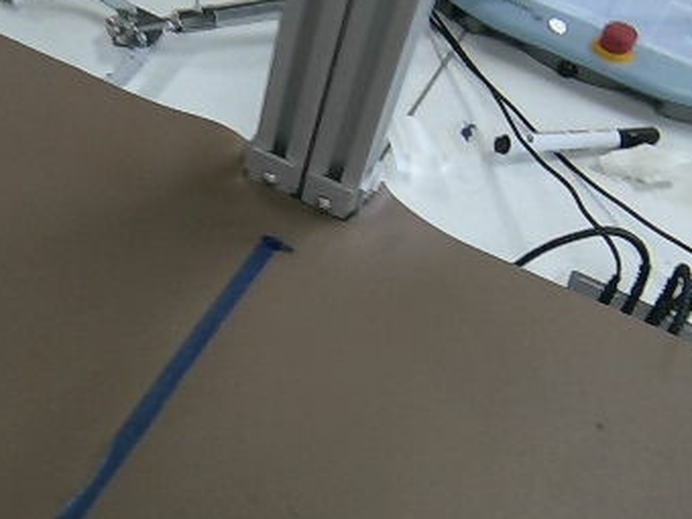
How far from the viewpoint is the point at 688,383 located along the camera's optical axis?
1.585ft

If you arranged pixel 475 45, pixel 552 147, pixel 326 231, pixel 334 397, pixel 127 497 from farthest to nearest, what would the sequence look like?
pixel 475 45, pixel 552 147, pixel 326 231, pixel 334 397, pixel 127 497

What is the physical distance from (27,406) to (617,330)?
0.30 metres

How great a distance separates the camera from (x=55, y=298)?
0.44 m

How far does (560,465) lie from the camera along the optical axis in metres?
0.43

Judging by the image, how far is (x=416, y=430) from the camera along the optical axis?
0.43 meters

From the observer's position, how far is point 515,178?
0.72 m

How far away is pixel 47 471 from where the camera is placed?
1.241 ft

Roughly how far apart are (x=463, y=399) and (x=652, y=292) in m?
0.27

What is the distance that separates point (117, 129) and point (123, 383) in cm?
17.2

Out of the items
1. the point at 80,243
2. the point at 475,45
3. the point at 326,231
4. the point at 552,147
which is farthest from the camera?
the point at 475,45

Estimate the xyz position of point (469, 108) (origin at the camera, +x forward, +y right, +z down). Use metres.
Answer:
(0.772, 0.097, -0.120)

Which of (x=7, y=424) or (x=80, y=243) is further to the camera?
(x=80, y=243)

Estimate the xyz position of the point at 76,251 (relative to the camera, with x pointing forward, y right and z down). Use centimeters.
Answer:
(46.0, -13.4, -0.4)

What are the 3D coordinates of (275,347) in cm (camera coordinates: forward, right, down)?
(44.5, -3.3, 4.2)

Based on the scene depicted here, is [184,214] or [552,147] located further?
[552,147]

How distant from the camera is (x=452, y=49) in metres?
0.82

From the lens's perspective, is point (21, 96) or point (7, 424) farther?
point (21, 96)

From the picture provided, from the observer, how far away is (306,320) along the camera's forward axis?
45.9 centimetres

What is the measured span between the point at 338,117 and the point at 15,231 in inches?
6.71

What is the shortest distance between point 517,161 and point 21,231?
40.7 centimetres

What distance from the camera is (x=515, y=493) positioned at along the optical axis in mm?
419

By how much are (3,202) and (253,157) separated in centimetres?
13.2
